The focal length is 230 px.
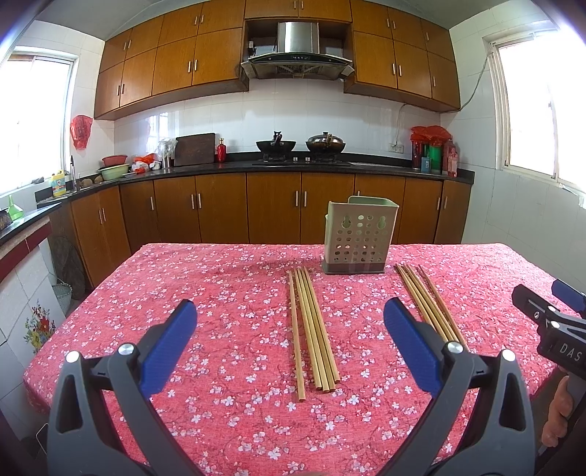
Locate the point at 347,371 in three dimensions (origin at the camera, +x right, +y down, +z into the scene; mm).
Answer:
(65, 153, 223)

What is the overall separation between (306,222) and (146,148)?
6.118 ft

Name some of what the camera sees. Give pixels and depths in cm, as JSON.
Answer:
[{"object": "red floral tablecloth", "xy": [227, 293], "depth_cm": 36.4}, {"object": "pale green perforated utensil holder", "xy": [359, 238], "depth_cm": 40.5}]

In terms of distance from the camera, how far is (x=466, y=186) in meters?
1.514

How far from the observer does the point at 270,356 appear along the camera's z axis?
24.6cm

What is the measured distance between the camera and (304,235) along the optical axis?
65.27 inches

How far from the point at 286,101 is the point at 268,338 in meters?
2.058

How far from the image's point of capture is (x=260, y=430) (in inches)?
6.02

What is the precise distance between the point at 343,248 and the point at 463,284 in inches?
11.33

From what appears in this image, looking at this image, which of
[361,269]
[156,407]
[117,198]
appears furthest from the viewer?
[117,198]

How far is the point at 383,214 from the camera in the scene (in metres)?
0.385

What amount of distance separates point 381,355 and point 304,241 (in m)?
1.440

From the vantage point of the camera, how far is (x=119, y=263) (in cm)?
150.5

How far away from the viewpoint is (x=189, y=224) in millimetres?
1596

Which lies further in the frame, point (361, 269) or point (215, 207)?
point (215, 207)

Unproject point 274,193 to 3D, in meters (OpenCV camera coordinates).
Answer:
(-0.119, -0.318, 1.533)

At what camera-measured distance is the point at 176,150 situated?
184.4cm

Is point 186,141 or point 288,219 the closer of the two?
point 288,219
